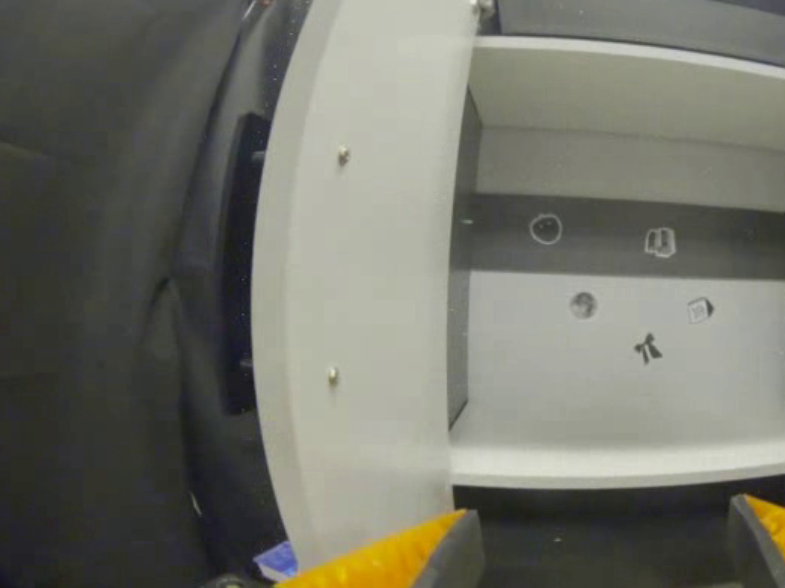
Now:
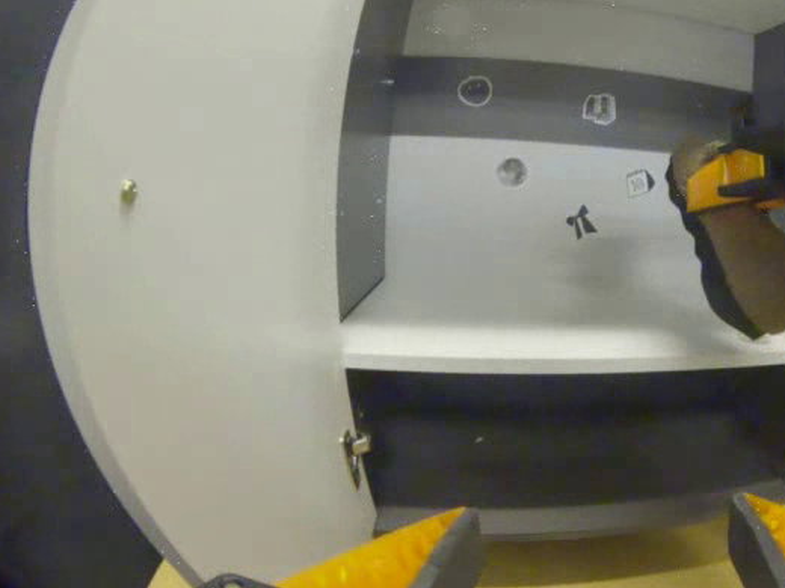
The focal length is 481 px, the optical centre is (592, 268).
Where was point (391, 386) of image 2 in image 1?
[472, 495]
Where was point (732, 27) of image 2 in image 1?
[775, 149]
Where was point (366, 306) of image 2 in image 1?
[460, 432]
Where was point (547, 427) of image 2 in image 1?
[621, 530]
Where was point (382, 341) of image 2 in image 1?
[481, 462]
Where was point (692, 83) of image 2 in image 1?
[742, 210]
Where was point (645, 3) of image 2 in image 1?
[694, 135]
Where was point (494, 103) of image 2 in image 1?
[564, 240]
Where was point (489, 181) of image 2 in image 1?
[563, 315]
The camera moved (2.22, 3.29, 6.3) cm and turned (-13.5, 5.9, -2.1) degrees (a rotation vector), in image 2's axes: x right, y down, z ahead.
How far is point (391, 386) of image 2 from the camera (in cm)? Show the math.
Match in image 1: (472, 495)
Lens distortion: too large to triangulate
Depth by eye ≈ 60.7 cm
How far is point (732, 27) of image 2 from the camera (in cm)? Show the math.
Match in image 1: (775, 149)
Lens distortion: too large to triangulate
Depth by eye ≈ 59.1 cm
